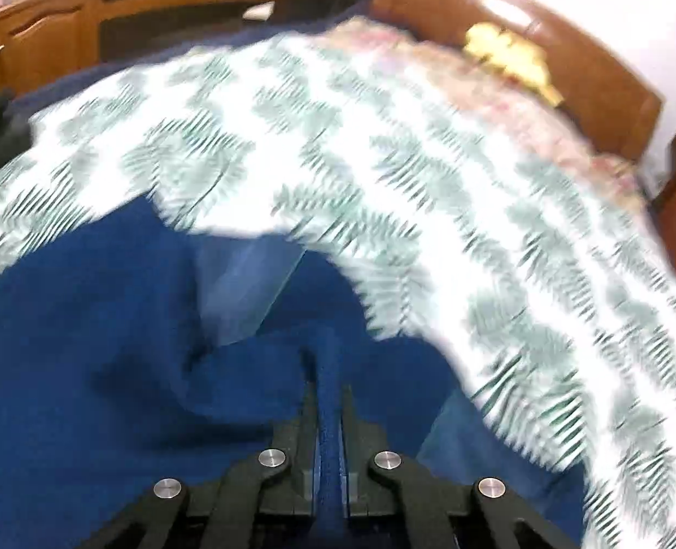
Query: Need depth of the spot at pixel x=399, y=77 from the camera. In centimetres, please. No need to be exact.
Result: Approx. 75cm
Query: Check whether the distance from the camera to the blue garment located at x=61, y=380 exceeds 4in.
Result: Yes
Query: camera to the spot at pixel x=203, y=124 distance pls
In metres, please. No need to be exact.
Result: Approx. 0.37m
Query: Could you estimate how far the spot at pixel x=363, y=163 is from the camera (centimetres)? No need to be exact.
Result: Approx. 39cm
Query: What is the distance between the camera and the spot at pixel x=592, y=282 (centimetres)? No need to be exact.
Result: Approx. 38cm
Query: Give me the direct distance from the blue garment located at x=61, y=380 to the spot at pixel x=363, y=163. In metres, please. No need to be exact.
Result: Approx. 0.37m
